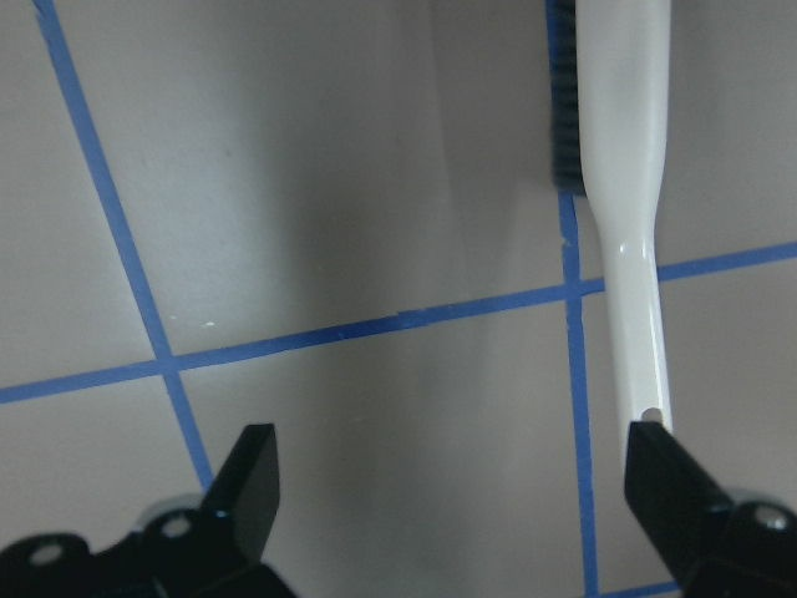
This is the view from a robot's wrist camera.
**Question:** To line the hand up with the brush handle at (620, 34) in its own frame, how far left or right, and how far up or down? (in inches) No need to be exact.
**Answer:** Aligning the claw with the brush handle at (620, 34) in gripper coordinates takes 3 in right and 5 in up.

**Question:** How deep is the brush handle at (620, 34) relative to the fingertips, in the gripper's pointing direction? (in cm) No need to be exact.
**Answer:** The axial distance from the jaws to the brush handle at (620, 34) is 11 cm.

